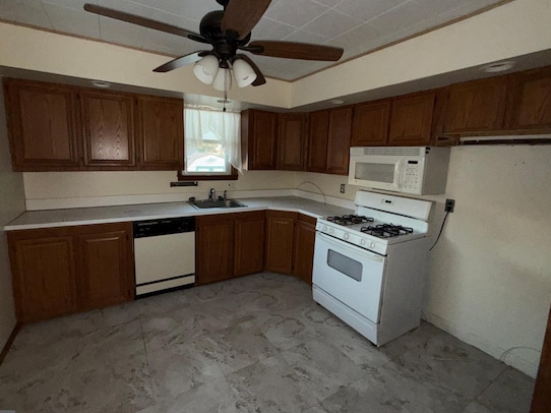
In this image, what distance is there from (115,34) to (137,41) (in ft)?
0.57

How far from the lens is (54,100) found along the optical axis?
222 cm

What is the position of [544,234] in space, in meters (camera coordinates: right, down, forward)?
(1.90, 0.19, 1.98)

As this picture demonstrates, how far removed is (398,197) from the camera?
2666 millimetres

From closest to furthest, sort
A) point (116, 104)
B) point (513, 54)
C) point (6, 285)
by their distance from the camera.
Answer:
point (513, 54)
point (6, 285)
point (116, 104)

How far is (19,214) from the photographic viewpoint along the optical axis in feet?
7.71

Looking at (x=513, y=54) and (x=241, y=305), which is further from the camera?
(x=241, y=305)

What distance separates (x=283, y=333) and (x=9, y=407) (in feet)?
6.09

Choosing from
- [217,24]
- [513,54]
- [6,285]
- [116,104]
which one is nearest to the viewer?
[217,24]

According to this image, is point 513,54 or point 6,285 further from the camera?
point 6,285

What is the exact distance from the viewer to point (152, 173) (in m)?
3.07

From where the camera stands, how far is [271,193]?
4.02 m

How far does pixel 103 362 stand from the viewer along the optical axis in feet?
6.25

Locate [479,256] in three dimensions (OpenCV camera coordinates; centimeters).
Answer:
(170, 41, 231)

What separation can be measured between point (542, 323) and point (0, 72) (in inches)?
181

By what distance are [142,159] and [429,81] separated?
2757mm

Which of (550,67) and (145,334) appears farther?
(145,334)

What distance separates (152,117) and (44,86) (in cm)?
93

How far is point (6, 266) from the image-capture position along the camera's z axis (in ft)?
6.62

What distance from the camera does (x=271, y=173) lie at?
13.0ft

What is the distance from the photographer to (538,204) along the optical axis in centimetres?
198

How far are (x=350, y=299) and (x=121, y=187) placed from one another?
273 cm

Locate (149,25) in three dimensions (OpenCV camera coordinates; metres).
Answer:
(-0.60, -0.86, 1.15)
